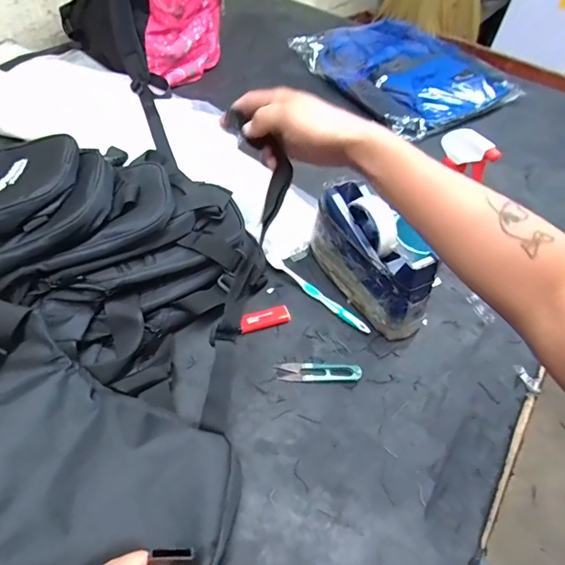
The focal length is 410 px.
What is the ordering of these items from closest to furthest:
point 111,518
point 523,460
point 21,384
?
1. point 111,518
2. point 21,384
3. point 523,460

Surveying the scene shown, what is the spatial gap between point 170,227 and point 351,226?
9.02 inches

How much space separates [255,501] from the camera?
413mm

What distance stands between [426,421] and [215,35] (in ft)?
2.964

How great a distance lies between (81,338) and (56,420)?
0.100 meters

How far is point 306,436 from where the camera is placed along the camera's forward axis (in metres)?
0.456

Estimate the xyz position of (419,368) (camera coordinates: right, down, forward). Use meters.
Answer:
(0.172, 0.108, 0.521)

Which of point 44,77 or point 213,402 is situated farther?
point 44,77

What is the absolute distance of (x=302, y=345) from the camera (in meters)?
0.530

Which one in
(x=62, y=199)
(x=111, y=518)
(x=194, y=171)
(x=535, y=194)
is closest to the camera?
(x=111, y=518)

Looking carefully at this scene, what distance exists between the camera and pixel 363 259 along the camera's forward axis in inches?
20.86

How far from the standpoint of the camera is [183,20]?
31.38 inches

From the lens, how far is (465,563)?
38.8 centimetres

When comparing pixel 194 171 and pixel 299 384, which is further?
pixel 194 171

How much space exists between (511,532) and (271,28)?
1.571m

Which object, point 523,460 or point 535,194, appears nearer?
point 535,194

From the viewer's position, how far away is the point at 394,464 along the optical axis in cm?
44.2

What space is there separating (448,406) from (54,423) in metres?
0.421

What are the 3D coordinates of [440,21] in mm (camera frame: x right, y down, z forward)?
(624, -1029, 1638)

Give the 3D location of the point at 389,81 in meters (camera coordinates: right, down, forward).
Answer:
(0.243, -0.456, 0.942)

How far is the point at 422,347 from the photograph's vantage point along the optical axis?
54.7 centimetres

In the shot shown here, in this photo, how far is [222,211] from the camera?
0.547 metres

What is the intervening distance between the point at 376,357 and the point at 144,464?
0.298m
